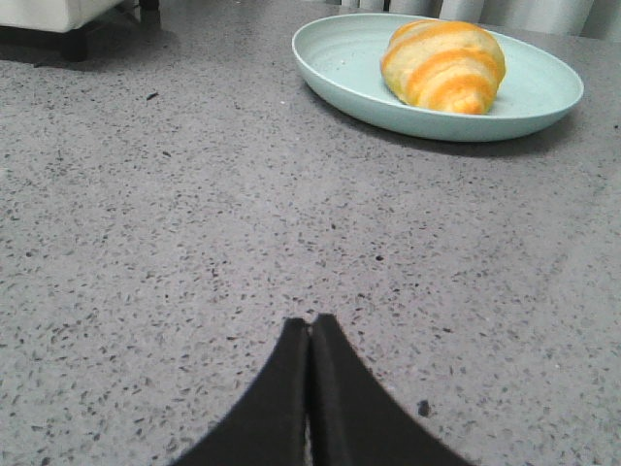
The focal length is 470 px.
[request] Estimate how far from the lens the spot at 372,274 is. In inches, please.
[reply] 7.7 in, roughly.
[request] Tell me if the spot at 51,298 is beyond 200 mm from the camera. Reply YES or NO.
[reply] NO
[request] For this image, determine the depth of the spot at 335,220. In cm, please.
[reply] Close to 22.2 cm.
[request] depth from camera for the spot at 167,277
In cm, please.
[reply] It's roughly 18.3 cm from the lens.
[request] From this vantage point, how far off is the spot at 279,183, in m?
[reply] Somewhere near 0.242 m.
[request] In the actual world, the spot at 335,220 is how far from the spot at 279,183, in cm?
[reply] Close to 3.9 cm.
